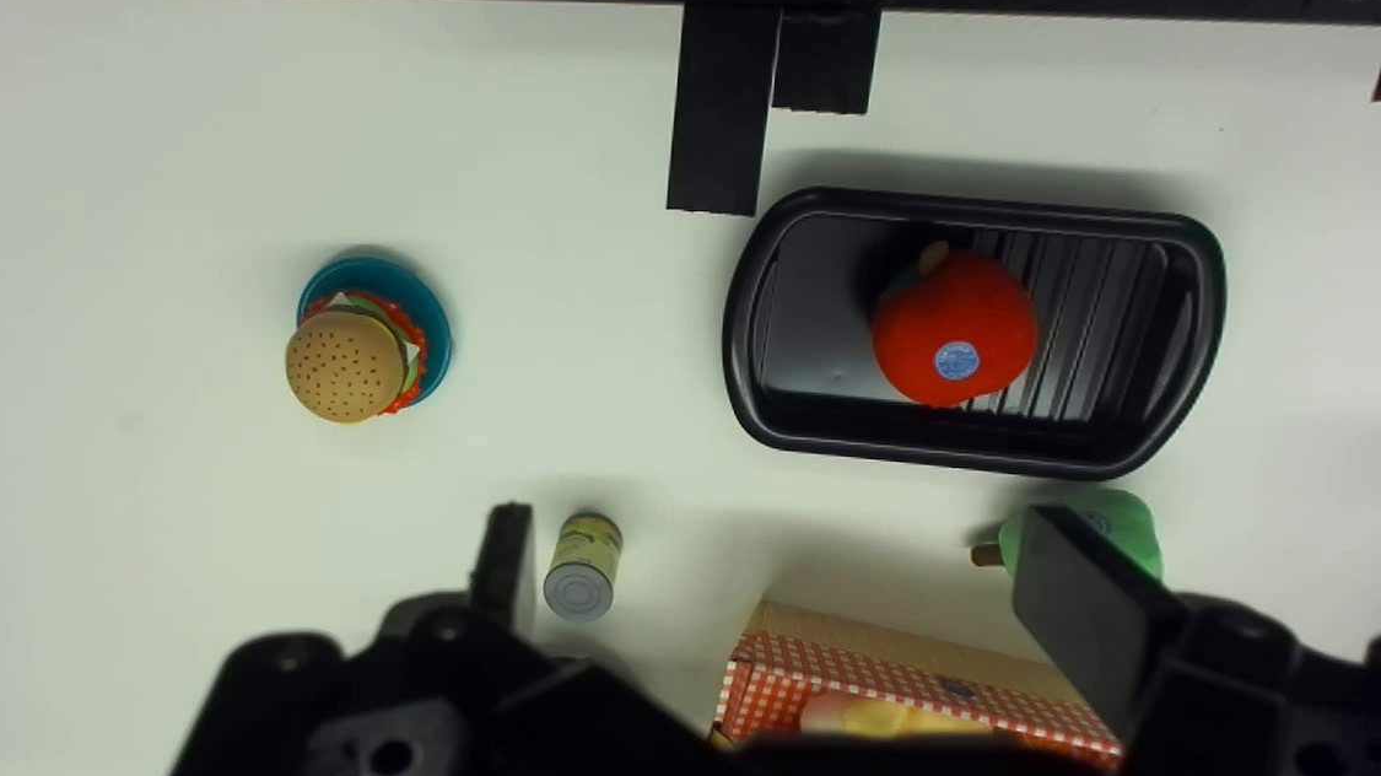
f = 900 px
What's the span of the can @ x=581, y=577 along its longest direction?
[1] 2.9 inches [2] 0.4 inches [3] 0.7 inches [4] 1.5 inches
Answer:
[1] 2.9 inches
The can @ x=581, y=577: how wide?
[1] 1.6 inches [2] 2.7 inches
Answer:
[1] 1.6 inches
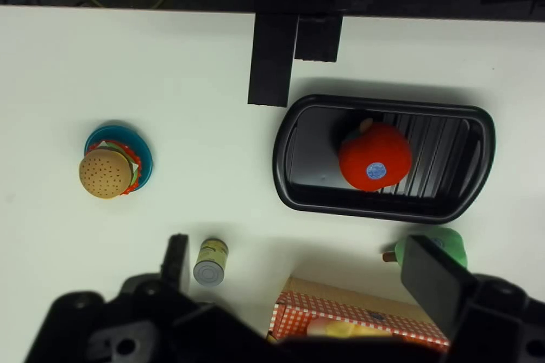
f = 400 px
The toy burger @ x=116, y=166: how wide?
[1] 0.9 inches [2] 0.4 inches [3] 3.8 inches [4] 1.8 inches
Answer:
[3] 3.8 inches
